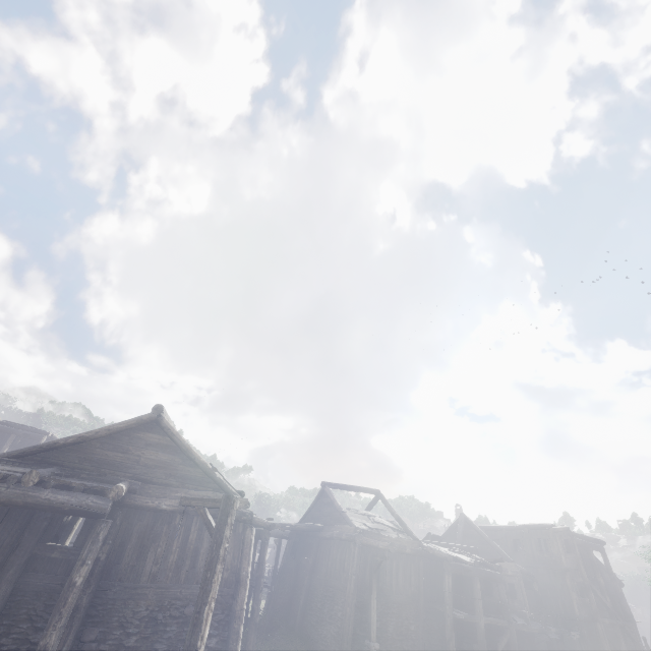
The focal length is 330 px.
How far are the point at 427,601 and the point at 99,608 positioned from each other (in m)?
18.1

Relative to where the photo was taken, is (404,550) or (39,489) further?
(404,550)

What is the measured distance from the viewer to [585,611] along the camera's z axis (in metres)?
24.3

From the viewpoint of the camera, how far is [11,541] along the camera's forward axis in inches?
393

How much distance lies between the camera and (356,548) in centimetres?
1914

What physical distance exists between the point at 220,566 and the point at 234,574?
21.0ft

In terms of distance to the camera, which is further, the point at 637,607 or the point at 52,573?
the point at 637,607

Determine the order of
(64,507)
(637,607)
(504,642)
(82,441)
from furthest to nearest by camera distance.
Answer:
(637,607)
(504,642)
(82,441)
(64,507)

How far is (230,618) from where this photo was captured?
36.5 feet

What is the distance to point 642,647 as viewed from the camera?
25.3 m

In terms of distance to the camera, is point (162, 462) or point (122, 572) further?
point (162, 462)

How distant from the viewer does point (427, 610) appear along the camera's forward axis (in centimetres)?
1959

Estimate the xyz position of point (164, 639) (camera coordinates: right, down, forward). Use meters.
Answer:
(-5.09, 9.90, 10.27)

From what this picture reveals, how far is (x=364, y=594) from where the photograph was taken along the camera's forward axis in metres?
18.3

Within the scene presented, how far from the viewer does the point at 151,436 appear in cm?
1293

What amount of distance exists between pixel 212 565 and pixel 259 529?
12.7m

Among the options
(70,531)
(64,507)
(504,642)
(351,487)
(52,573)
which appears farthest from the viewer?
(351,487)

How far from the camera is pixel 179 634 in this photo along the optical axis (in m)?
10.5

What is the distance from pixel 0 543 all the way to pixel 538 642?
115ft

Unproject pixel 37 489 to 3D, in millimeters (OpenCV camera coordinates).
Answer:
(-8250, 4700, 9312)

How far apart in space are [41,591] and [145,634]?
337cm

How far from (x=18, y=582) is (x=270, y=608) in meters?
15.3

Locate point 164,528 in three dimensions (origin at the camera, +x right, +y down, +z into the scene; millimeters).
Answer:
(-5797, 7296, 11703)
